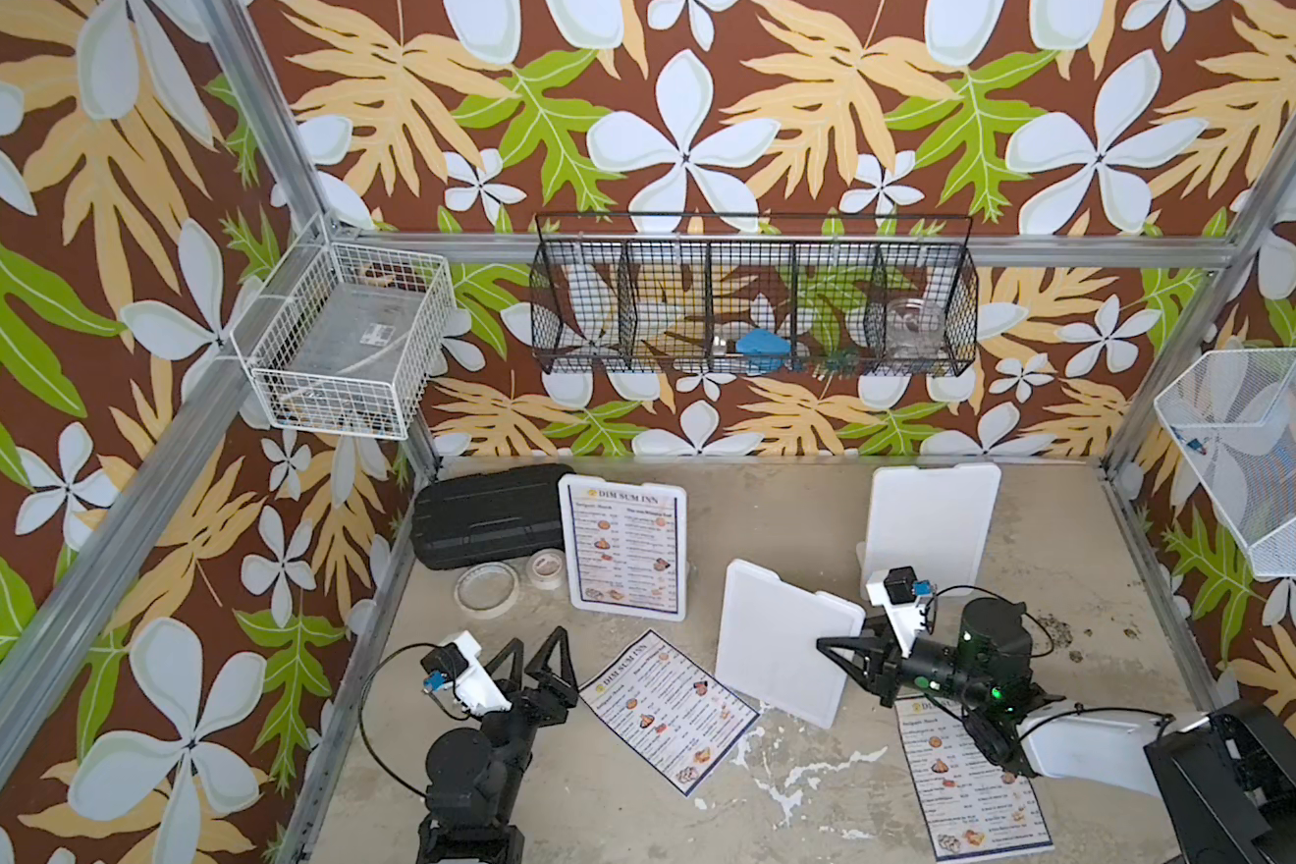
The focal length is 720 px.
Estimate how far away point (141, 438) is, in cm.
65.7
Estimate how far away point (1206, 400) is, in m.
1.04
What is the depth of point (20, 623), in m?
0.54
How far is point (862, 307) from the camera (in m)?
1.00
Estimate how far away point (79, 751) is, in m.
0.59
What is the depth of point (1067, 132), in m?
0.85
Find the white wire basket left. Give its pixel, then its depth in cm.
(342, 337), 86.4 cm
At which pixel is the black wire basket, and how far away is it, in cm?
(659, 292), 101.1 cm
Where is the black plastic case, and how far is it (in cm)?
(461, 519), 106.8 cm
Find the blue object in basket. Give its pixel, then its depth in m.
(763, 350), 0.958 m
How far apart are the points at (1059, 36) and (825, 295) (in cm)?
37.7
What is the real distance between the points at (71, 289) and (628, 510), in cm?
55.7
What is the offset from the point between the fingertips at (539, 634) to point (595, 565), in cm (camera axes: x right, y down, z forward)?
3.1, -7.2, 16.8
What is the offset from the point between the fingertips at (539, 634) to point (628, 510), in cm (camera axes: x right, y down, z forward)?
8.6, -14.6, 10.8
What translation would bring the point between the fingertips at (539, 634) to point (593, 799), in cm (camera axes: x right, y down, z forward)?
5.0, 21.0, 5.8
